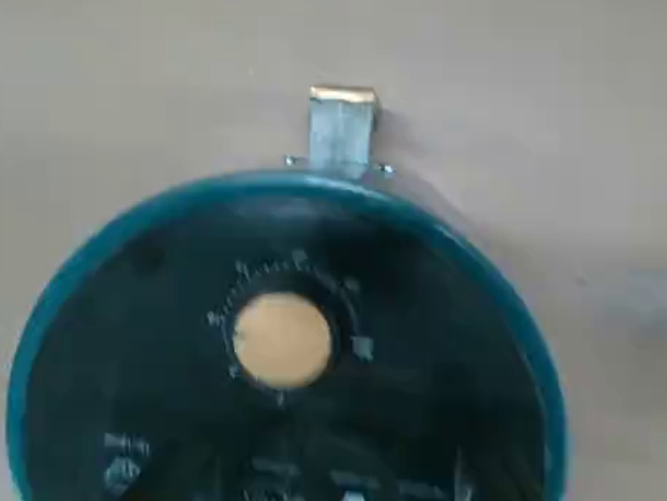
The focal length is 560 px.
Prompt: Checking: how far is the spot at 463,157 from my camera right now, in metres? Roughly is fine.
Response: 0.44

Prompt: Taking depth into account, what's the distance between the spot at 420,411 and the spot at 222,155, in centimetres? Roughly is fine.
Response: 32

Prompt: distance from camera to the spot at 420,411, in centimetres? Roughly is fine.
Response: 19

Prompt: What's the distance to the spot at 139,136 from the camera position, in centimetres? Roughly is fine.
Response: 47

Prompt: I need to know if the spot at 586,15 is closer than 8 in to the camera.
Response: no

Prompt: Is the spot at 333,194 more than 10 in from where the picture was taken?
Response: no

